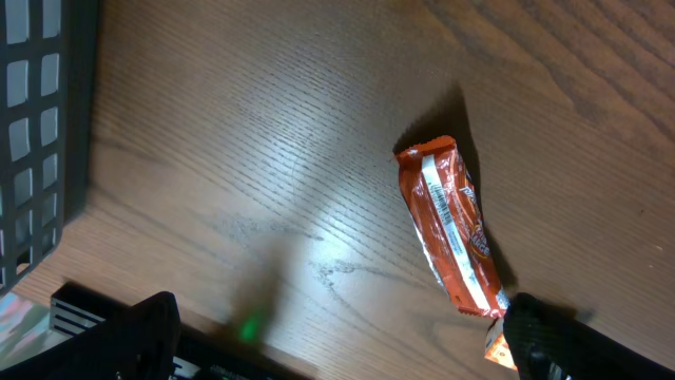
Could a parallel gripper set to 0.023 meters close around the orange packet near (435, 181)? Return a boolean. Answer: false
